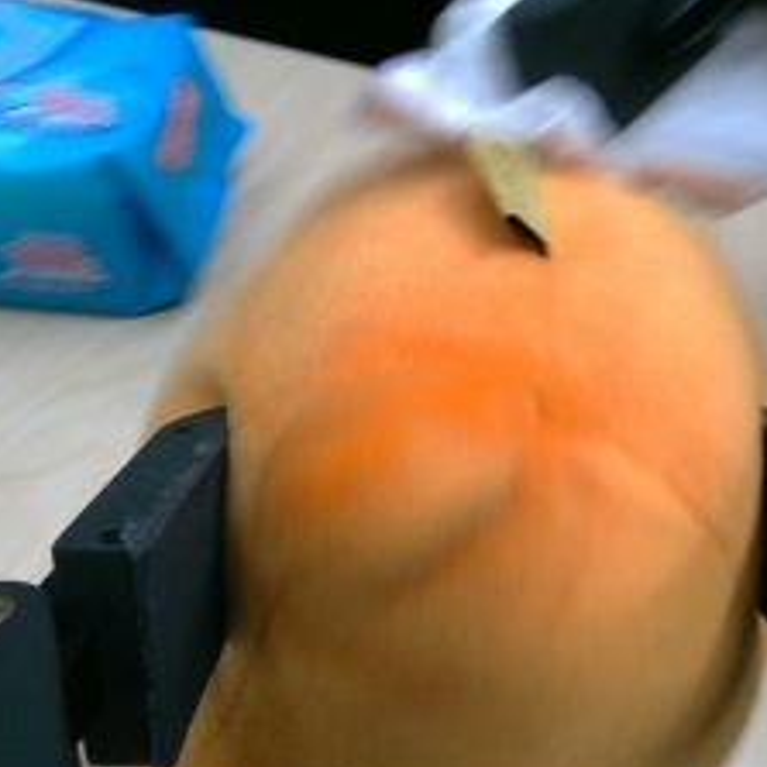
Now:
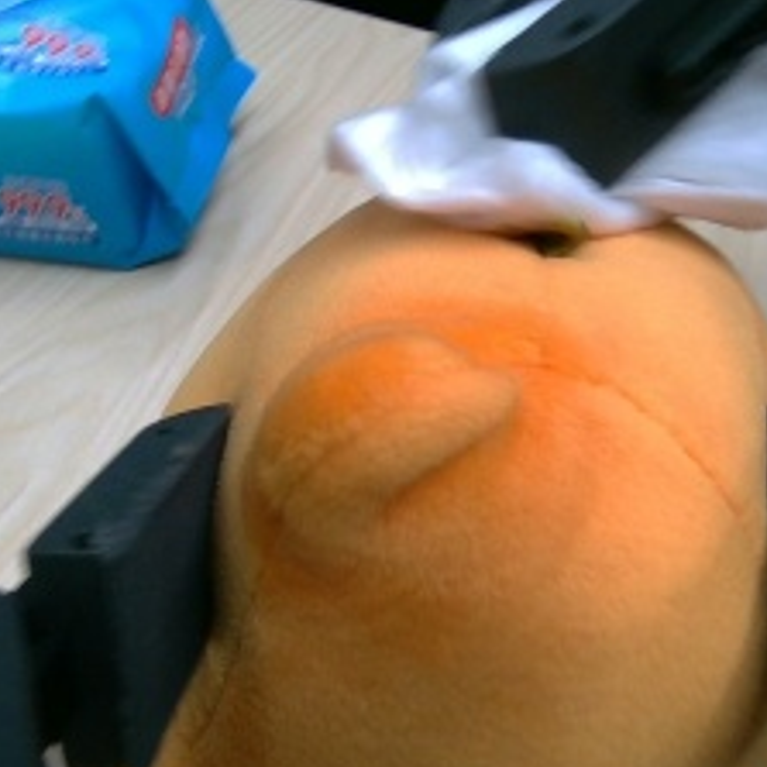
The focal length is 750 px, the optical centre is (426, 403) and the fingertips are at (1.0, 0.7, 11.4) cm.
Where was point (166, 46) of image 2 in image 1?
[170, 104]
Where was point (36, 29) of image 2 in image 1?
[48, 91]
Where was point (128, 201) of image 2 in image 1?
[134, 252]
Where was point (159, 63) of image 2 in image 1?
[164, 120]
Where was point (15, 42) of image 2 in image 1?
[27, 105]
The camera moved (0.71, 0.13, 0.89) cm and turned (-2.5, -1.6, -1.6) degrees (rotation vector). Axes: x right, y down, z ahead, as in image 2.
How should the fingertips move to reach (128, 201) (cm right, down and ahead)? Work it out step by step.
In image 1: (134, 252)
Lens distortion: small
With the camera's turn undone = (134, 252) rotated by (2.5, 1.6, 1.6) degrees = (160, 212)
Disparity in x = 160 - 128 = 32 px
Pixels from centre = 160 - 426 = -266 px
Depth = (focal length * move right - pixels from centre * move ahead) / disparity = (750 * 0.71 - (-266) * 0.89) / 32 = (532.5 - (-236.74)) / 32 = 769.24 / 32 = 24.0 cm
Right of the camera = (x - centre x) * depth / focal length = (128 - 426) * 24.0 / 750 = -9.5 cm
Down from the camera = (y - centre y) * depth / focal length = (201 - 403) * 24.0 / 750 = -6.5 cm
Offset = (right, down, depth) - fingertips = (-9.5, -6.5, 24.0) - (1.0, 0.7, 11.4) = (-10.5, -7.2, 12.6) cm
Between the fingers? no
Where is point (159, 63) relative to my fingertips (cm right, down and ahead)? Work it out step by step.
In image 1: (164, 120)
Lens distortion: small
With the camera's turn undone = (164, 120) rotated by (2.5, 1.6, 1.6) degrees = (191, 78)
Disparity in x = 191 - 159 = 32 px
Pixels from centre = 191 - 426 = -235 px
Depth = (focal length * move right - pixels from centre * move ahead) / disparity = (750 * 0.71 - (-235) * 0.89) / 32 = (532.5 - (-209.15)) / 32 = 741.65 / 32 = 23.2 cm
Right of the camera = (x - centre x) * depth / focal length = (159 - 426) * 23.2 / 750 = -8.3 cm
Down from the camera = (y - centre y) * depth / focal length = (63 - 403) * 23.2 / 750 = -10.5 cm
Offset = (right, down, depth) - fingertips = (-8.3, -10.5, 23.2) - (1.0, 0.7, 11.4) = (-9.3, -11.2, 11.8) cm
Between the fingers? no
